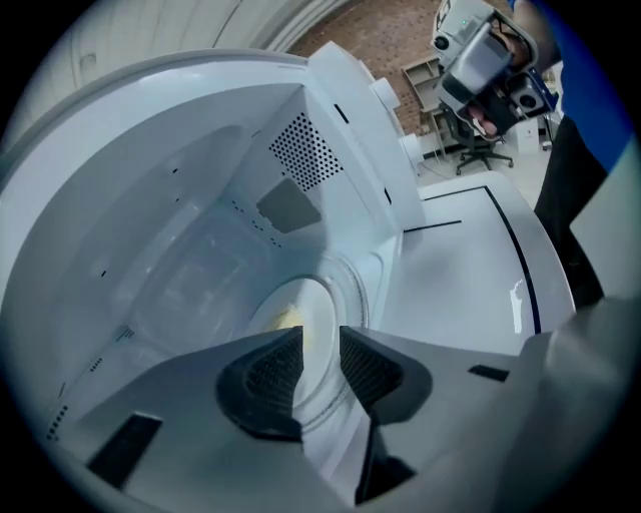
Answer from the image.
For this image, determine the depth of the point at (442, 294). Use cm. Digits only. 13.7
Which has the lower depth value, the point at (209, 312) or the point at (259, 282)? point at (209, 312)
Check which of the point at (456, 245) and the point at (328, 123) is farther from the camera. point at (456, 245)
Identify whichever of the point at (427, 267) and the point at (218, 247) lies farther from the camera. point at (218, 247)
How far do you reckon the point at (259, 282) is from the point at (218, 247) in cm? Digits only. 10.1
